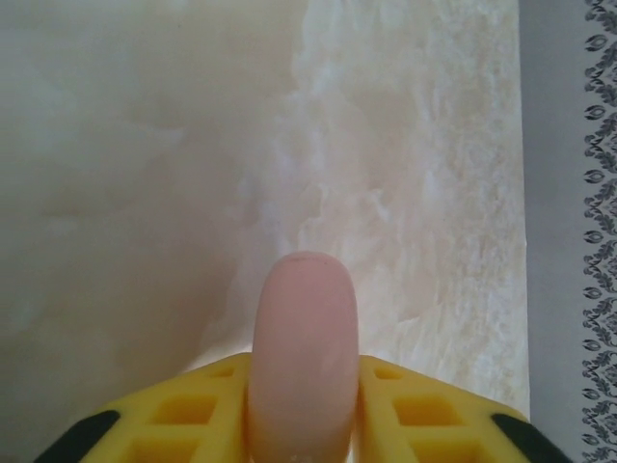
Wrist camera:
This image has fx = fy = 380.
Prompt: Kindly provide the distance between the pink charging case @ (303,328) and the spot at (266,65). (Unit: cm) Digits only.
Response: 8

Prompt: what is distance between the spot at (94,72) and the spot at (335,54)
(Unit: cm) Digits only.
Response: 9

Prompt: For my depth test, please say which of the spot at (335,54) and the pink charging case @ (303,328) is the farther object.
Response: spot at (335,54)

Prompt: What is the depth value of the spot at (94,72) in cm? Digits only.
Response: 8

Prompt: How far from the camera would you say the spot at (304,72) is in cm? Digits only.
Response: 13

Prompt: Along the viewing direction, how far away is the spot at (577,423) in cm? Digits only.
Response: 43

